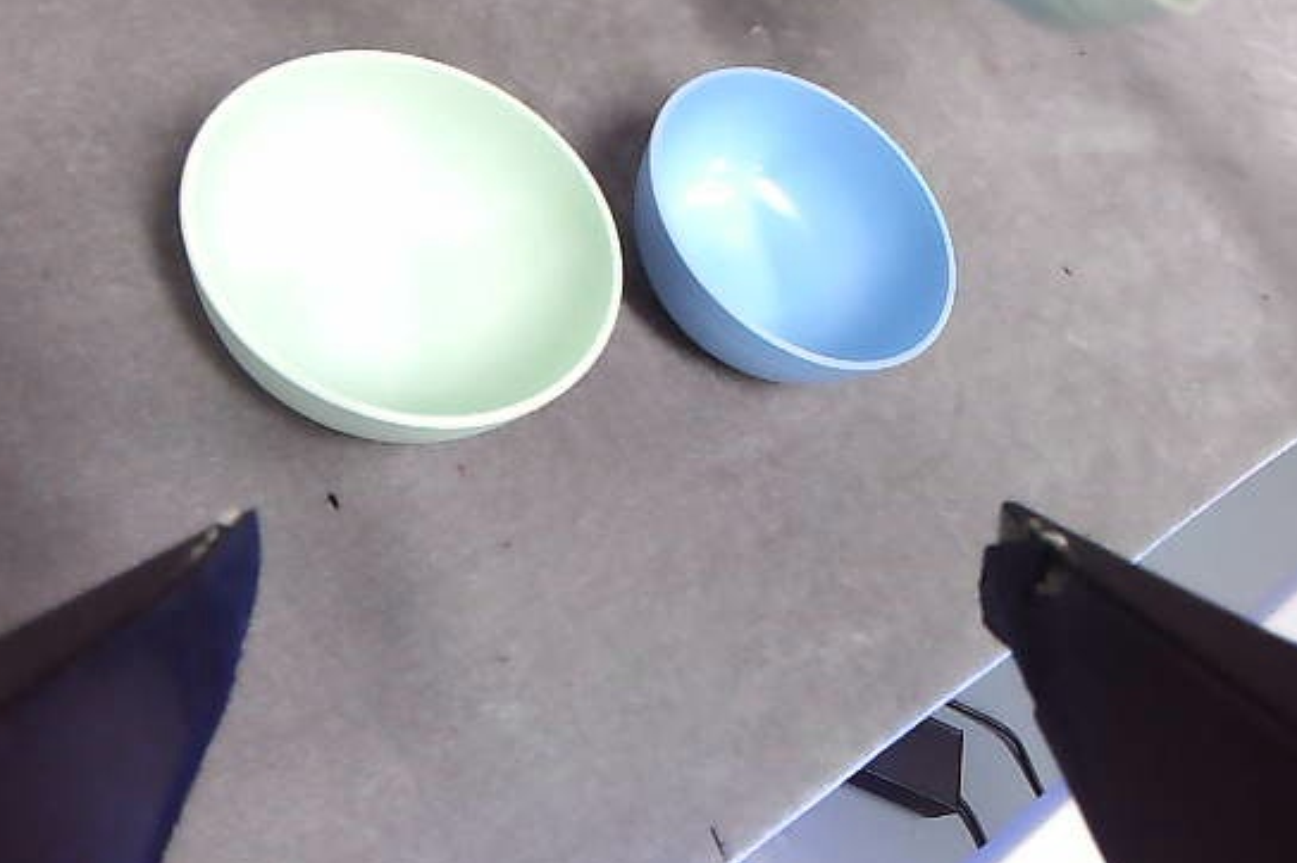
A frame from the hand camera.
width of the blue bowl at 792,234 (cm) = 13.1
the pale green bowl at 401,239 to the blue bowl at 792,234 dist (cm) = 17.6
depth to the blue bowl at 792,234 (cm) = 47.2
